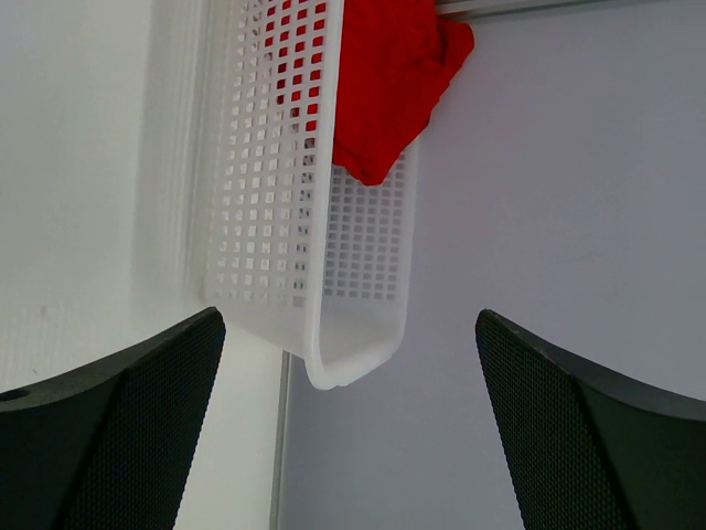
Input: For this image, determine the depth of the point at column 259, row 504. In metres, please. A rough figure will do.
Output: 0.40 m
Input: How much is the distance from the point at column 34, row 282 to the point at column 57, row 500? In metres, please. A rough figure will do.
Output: 0.17 m
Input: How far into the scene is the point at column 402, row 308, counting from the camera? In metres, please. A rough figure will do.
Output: 0.47 m
